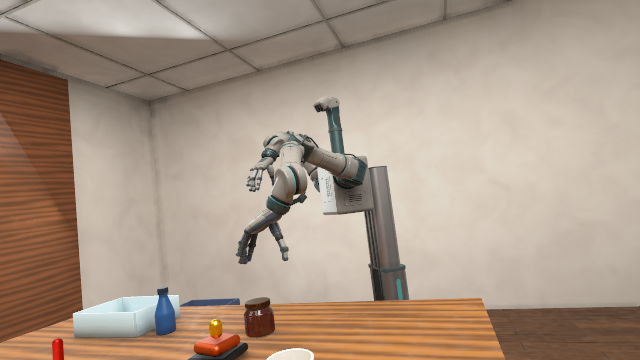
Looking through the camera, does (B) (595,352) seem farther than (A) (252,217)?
No

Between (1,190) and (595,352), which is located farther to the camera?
(1,190)

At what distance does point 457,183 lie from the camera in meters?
3.185

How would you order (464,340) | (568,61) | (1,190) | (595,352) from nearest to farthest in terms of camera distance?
(464,340) → (595,352) → (1,190) → (568,61)

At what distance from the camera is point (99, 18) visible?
262.4cm

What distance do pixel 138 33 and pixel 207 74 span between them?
1006 millimetres

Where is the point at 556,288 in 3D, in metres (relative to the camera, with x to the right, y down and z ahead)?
(1.986, 0.911, 2.901)

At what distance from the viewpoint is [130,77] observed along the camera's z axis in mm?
3696

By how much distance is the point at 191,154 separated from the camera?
418.1cm

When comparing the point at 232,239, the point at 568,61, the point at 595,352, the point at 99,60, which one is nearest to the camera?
the point at 595,352

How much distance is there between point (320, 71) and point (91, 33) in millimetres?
2052

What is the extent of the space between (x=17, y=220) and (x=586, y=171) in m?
4.666

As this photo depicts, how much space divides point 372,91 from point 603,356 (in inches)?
104.99

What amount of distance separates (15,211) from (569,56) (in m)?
4.754

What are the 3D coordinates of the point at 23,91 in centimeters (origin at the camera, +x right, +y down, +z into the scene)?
(-254.5, -76.0, 296.7)

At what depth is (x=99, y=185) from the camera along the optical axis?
142.31 inches

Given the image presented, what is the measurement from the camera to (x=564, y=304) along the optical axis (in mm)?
2879

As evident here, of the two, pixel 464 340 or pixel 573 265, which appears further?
pixel 573 265

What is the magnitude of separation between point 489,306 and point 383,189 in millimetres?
2216

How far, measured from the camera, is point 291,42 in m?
3.365

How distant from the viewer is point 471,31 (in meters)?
3.192

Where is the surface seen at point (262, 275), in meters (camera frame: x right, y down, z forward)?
(-0.634, 1.052, 3.808)

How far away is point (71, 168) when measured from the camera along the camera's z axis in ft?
10.702
